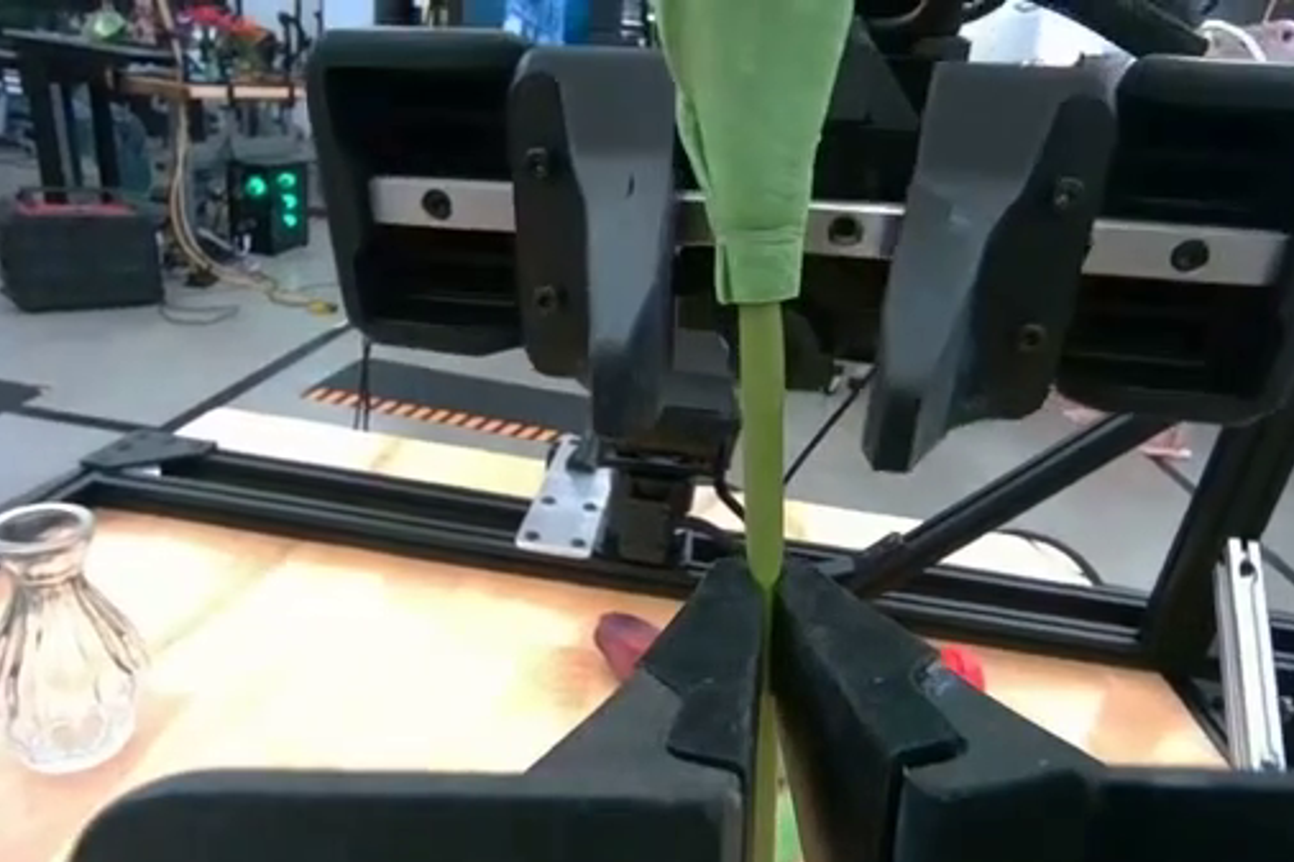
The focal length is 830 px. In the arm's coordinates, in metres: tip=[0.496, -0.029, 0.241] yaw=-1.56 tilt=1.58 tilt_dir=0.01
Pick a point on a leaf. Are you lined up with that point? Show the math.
Leaf: at (750, 116)
Going straight down, the gripper lands at: (758, 613)
Error right in the picture ≈ -0.012 m
Error up in the picture ≈ 0.000 m
Picture right, in the arm's axes = (cos(yaw), sin(yaw)) = (cos(-1.56), sin(-1.56)) = (0.011, -1.000)
Picture up, in the arm's axes = (-sin(yaw), cos(yaw)) = (1.000, 0.011)
Move = error right × picture right + error up × picture up = -0.012 × (0.011, -1.000) + 0.000 × (1.000, 0.011) = (0.000, 0.012) m
Target = tip + move = (0.496, -0.029) + (0.000, 0.012) = (0.496, -0.017) m
Distance to move = √(0.000² + 0.012²) = 0.012 m
Lined up (within 0.02 m)? 0.012 < 0.02, so yes
